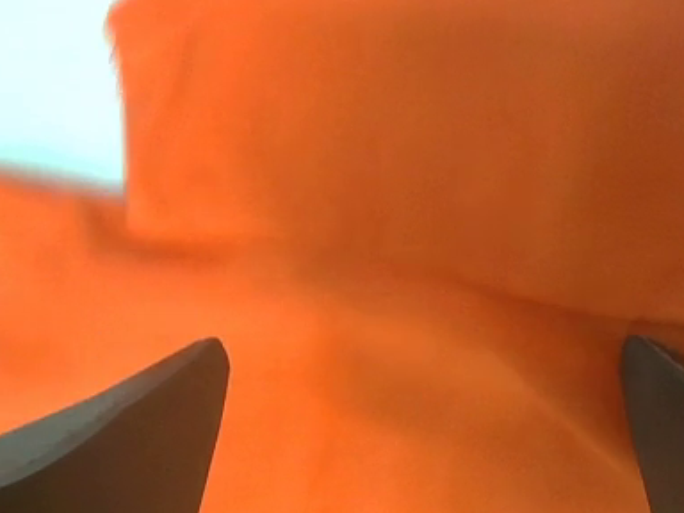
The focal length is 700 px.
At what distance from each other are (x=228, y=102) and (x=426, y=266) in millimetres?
68

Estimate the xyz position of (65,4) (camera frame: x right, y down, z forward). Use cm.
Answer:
(-7.9, -7.2, 21.3)

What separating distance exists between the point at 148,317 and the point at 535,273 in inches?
4.86

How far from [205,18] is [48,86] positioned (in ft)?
0.22

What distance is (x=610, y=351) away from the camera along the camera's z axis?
145mm

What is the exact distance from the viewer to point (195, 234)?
200mm

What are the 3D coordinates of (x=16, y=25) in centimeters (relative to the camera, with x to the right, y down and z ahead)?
(-9.7, -6.9, 22.5)

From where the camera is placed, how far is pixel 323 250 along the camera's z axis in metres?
0.18

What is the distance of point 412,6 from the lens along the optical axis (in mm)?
154

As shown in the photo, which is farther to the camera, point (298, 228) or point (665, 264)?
point (298, 228)

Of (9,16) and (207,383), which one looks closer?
(207,383)

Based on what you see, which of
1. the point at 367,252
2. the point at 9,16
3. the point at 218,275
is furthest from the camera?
the point at 9,16

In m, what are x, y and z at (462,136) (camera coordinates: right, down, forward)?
(0.027, -0.026, 0.153)

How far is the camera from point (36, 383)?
0.26 m

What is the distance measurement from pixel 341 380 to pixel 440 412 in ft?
0.09

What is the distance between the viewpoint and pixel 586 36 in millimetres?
134

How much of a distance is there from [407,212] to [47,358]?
15.1 centimetres

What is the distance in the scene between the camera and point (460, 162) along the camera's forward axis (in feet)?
0.50

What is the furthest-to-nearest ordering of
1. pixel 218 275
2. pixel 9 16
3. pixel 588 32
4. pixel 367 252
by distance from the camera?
pixel 9 16 → pixel 218 275 → pixel 367 252 → pixel 588 32

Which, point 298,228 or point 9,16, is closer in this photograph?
point 298,228

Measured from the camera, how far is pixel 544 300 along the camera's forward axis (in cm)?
14.9

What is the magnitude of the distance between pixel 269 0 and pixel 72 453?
0.396ft

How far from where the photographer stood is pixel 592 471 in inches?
6.10
